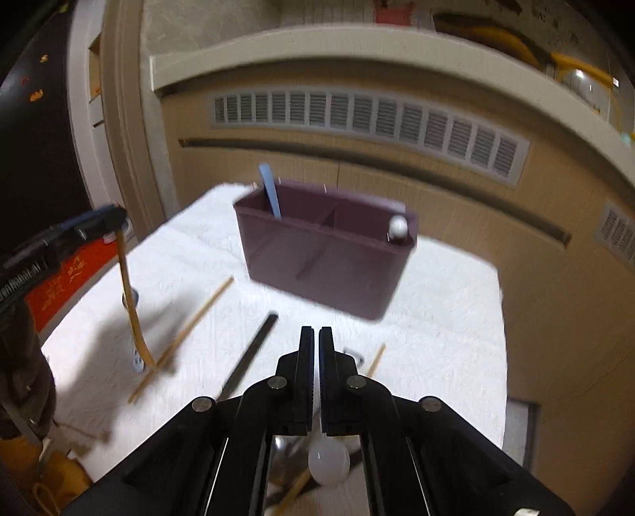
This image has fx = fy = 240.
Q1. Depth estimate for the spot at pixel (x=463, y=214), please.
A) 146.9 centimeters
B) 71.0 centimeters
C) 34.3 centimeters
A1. C)

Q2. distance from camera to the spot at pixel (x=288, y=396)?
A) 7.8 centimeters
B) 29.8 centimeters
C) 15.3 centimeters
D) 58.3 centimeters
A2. A)

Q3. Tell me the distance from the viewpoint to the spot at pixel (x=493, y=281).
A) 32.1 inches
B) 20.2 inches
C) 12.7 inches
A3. C)

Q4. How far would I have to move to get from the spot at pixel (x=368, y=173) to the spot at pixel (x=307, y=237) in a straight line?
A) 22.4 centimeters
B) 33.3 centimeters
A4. A)

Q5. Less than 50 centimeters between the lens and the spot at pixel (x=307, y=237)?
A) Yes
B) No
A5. A)

